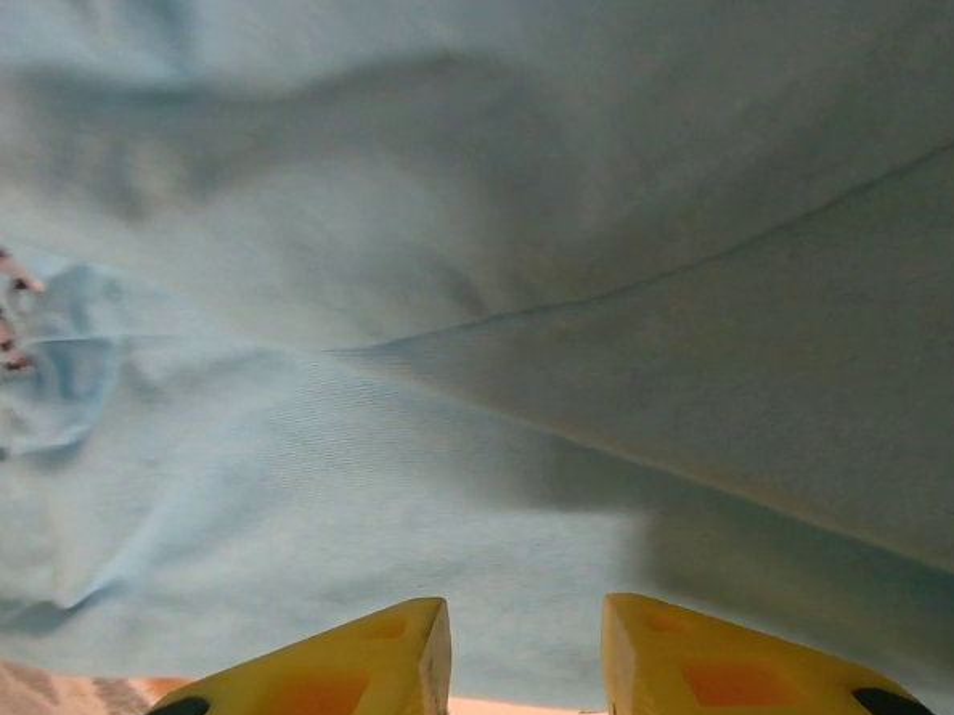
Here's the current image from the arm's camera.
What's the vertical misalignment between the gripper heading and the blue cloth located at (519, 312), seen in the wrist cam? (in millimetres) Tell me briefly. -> Looks like 42 millimetres up.
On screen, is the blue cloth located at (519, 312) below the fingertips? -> No.
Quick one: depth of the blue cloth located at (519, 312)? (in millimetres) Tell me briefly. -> About 93 millimetres from the camera.
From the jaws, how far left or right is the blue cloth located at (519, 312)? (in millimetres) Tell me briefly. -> Looks like 1 millimetre to the left.
